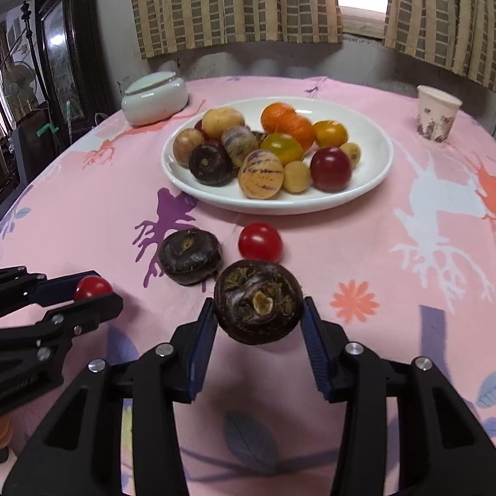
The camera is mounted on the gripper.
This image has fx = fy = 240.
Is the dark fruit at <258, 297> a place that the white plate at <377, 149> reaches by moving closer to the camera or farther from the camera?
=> closer
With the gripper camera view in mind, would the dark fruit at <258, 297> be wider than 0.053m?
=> no
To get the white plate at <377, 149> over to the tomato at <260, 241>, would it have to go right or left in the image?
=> left
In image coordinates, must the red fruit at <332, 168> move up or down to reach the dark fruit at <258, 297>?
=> down
